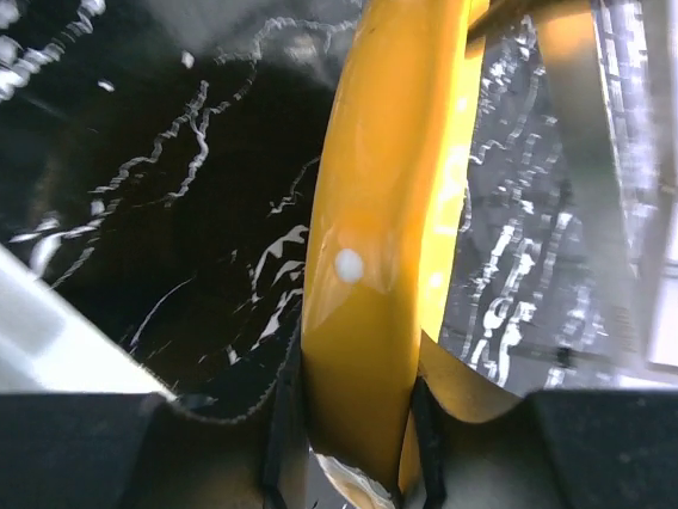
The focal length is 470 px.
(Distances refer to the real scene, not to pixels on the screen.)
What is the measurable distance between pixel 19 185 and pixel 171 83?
5.7 centimetres

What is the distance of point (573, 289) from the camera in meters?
0.49

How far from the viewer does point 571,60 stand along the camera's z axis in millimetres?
260

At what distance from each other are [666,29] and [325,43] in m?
0.48

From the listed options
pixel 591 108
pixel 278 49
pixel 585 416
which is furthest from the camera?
pixel 591 108

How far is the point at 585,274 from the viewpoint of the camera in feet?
1.72

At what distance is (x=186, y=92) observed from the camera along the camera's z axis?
0.16 meters

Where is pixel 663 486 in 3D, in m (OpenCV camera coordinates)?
(0.021, 0.015, 0.030)

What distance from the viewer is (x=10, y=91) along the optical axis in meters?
0.12

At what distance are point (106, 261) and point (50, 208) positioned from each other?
21mm

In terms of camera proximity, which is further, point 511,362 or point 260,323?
point 511,362

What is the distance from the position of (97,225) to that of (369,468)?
104mm

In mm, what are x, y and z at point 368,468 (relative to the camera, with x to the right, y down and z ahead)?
(7, 49, 106)

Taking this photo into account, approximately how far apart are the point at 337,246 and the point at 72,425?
64mm

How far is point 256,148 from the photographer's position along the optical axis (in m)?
0.18

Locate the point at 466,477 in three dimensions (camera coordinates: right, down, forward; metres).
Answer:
(0.018, 0.032, 0.067)

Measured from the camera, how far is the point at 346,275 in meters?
0.10

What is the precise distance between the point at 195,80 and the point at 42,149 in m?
0.06

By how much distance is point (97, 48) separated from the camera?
0.14 metres

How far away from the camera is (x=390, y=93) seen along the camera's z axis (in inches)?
3.84

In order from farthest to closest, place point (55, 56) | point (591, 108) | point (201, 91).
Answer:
1. point (591, 108)
2. point (201, 91)
3. point (55, 56)

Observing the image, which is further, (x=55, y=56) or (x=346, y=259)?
(x=55, y=56)

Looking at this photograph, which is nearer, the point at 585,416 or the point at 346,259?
the point at 585,416
